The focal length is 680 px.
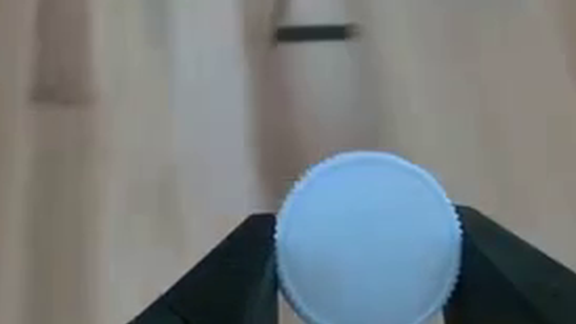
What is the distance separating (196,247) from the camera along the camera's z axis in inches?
14.87

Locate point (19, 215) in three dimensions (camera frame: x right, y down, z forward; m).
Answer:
(-0.144, 0.029, 0.370)

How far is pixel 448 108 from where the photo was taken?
0.27m

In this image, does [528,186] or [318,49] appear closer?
[528,186]

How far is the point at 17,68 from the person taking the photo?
412mm

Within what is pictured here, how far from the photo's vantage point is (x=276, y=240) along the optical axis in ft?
0.32

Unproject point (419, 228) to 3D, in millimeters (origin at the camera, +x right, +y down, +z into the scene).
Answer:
(19, 9, 98)

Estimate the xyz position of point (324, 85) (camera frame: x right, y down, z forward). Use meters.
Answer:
(0.024, -0.050, 0.441)

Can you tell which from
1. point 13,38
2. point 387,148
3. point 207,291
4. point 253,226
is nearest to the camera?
point 207,291

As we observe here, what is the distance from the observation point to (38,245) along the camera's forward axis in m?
0.36

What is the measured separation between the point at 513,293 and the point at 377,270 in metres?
0.02

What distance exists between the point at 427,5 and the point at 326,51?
6.69 inches

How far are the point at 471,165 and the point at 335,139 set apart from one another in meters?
0.17

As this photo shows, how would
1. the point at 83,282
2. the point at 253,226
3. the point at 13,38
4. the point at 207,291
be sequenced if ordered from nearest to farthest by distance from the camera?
the point at 207,291 → the point at 253,226 → the point at 83,282 → the point at 13,38

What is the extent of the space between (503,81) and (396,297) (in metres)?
0.20

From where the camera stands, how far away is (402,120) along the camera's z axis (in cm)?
25.9

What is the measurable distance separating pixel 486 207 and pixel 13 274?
24.3 centimetres

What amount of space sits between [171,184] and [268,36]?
4.92 inches

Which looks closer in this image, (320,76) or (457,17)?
(457,17)

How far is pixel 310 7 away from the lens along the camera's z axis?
47.0cm

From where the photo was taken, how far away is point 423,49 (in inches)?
10.90

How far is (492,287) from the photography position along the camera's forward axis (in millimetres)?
83

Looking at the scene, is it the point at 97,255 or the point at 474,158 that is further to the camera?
the point at 97,255
